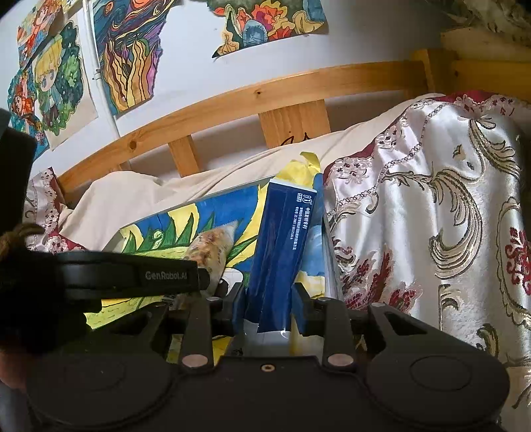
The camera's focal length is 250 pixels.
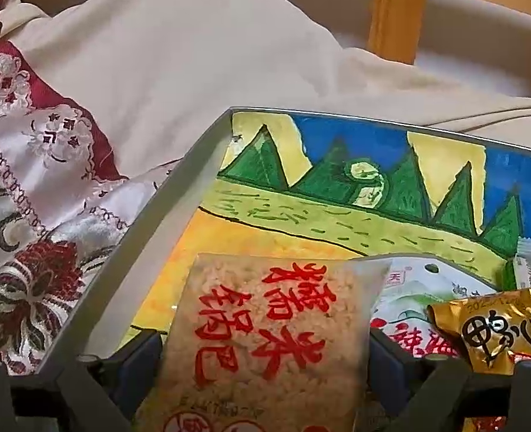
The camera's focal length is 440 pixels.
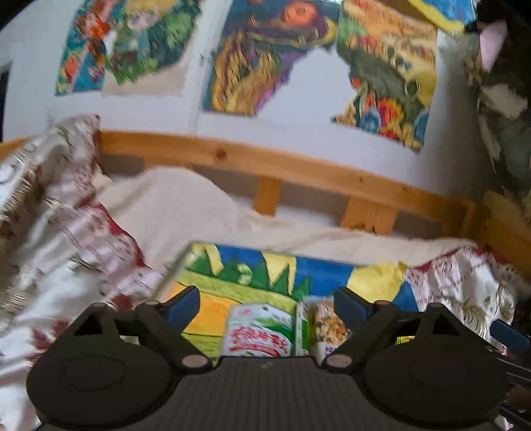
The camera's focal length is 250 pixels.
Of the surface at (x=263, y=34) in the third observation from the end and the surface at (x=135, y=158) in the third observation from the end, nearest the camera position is the surface at (x=263, y=34) in the third observation from the end.
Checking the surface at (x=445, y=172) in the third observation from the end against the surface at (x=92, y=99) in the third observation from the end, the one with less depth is the surface at (x=445, y=172) in the third observation from the end.
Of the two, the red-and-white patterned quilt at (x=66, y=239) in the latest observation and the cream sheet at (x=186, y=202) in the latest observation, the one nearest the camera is the red-and-white patterned quilt.
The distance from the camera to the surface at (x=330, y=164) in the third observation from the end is 30.5 cm.
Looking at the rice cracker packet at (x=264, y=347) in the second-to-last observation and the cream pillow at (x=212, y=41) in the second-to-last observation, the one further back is the cream pillow.
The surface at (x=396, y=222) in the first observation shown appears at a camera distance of 18.1 cm.
